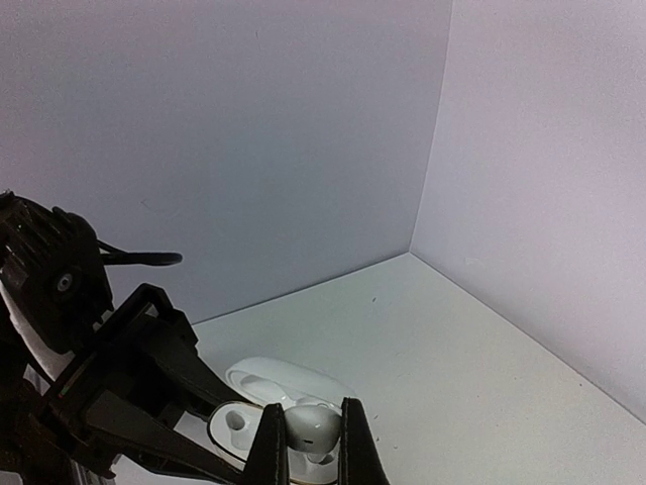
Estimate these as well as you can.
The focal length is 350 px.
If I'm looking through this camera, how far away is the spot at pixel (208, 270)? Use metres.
0.521 metres
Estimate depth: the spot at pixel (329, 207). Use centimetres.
61.0 centimetres
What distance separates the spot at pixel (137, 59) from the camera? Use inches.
12.9 inches
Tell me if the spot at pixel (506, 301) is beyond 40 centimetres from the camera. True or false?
True
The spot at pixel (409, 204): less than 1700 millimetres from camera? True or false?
True
